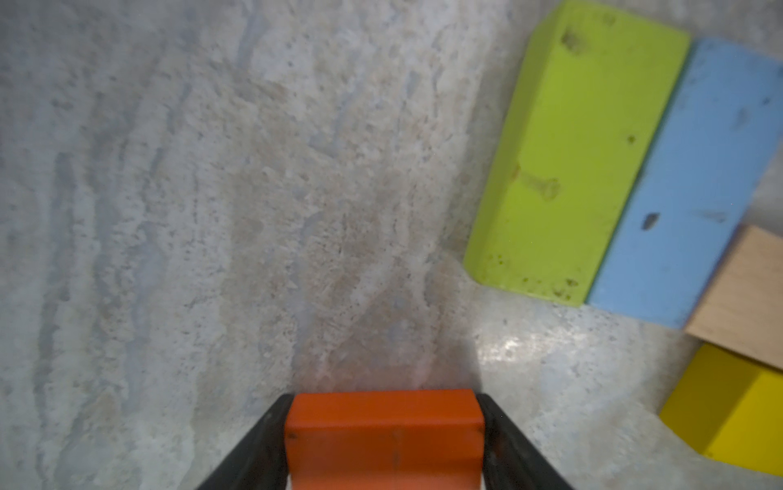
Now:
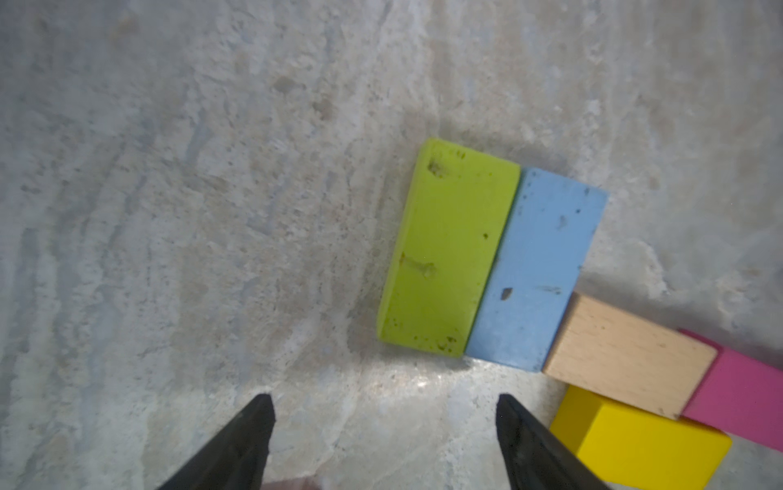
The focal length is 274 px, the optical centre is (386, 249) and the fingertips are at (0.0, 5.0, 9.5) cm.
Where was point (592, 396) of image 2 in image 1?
[745, 362]
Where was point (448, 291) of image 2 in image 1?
[572, 217]
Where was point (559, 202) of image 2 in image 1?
[740, 88]
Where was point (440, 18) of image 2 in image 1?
out of view
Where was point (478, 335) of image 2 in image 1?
[606, 277]
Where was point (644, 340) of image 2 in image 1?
out of view
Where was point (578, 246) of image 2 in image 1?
[759, 153]
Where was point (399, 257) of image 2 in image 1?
[512, 172]
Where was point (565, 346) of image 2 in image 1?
[720, 293]
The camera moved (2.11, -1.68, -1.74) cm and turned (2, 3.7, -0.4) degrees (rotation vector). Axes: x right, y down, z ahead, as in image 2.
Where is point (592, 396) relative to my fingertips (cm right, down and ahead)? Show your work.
Same point in image 1: (745, 362)
Lens distortion: small
Corrected for the turn = (745, 362) rotated by (-2, -3.7, 0.4) degrees = (704, 366)
Shift in x = 704 − 592 = 112 px
Pixels from centre = 704 − 386 = 318 px
Depth = (focal length × move right − pixels from centre × move ahead) / shift = (274 × 2.11 − 318 × (-1.74)) / 112 = (578.14 − (-553.32)) / 112 = 1131.46 / 112 = 10.1 cm
Right of the camera ≈ 7.6 cm
Down from the camera ≈ 5.1 cm
Offset = (right, down, depth) − fingertips = (7.6, 5.1, 10.1) − (0.0, 5.0, 9.5) = (7.6, 0.1, 0.6) cm
Is that point where the fingertips would close? no
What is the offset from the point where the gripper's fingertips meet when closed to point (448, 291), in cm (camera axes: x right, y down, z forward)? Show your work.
Same point in image 1: (572, 217)
Lens distortion: small
Corrected for the turn = (572, 217) rotated by (-2, -3.7, 0.4) degrees = (547, 229)
Shift in x = 547 − 448 = 99 px
Pixels from centre = 547 − 386 = 161 px
Depth = (focal length × move right − pixels from centre × move ahead) / shift = (274 × 2.11 − 161 × (-1.74)) / 99 = (578.14 − (-280.14)) / 99 = 858.28 / 99 = 8.7 cm
Right of the camera = (x − centre x) × depth / focal length = (448 − 386) × 8.7 / 274 = 2.0 cm
Down from the camera = (y − centre y) × depth / focal length = (291 − 249) × 8.7 / 274 = 1.3 cm
Offset = (right, down, depth) − fingertips = (2.0, 1.3, 8.7) − (0.0, 5.0, 9.5) = (2.0, -3.7, -0.8) cm
Is that point where the fingertips would close? no
